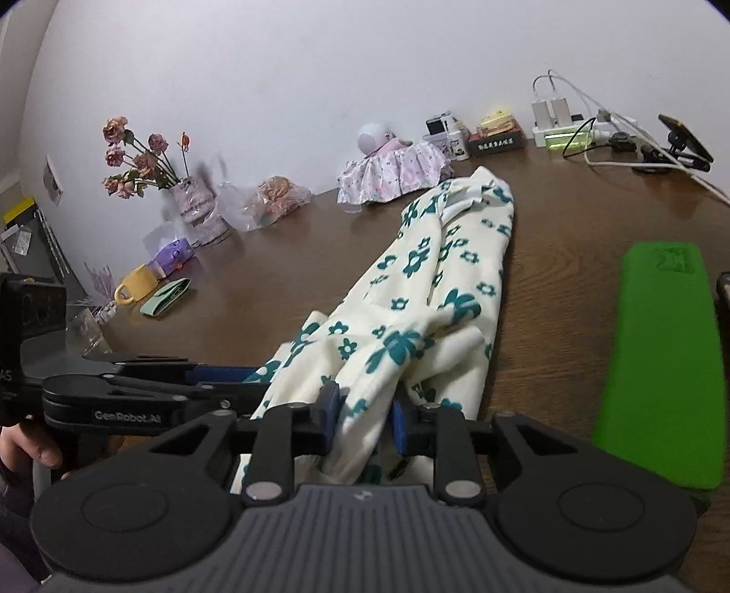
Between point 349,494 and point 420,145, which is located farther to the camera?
point 420,145

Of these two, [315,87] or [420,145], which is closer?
[420,145]

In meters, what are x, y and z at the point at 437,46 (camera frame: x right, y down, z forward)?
(0.153, -0.566, 0.560)

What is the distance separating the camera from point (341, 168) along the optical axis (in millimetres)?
841

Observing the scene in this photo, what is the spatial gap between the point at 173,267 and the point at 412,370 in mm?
1005

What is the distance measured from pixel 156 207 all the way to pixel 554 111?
151.5 centimetres

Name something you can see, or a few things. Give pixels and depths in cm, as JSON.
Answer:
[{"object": "yellow mug", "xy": [137, 285], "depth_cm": 83.4}, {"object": "flower vase", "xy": [196, 205], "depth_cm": 101.6}]

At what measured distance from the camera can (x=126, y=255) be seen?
1599 millimetres

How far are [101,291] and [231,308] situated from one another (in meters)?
2.46

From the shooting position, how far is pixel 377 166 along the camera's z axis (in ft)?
1.80

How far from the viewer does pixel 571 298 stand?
0.644 feet

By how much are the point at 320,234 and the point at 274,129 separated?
20.49 inches

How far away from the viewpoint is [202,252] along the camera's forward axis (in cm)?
97.7

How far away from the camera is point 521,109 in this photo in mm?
581

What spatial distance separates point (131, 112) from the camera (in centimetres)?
96.1

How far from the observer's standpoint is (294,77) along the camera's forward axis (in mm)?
718

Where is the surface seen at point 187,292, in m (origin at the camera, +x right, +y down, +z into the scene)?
(-0.365, -0.034, 0.626)

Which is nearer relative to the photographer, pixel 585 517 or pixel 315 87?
pixel 585 517
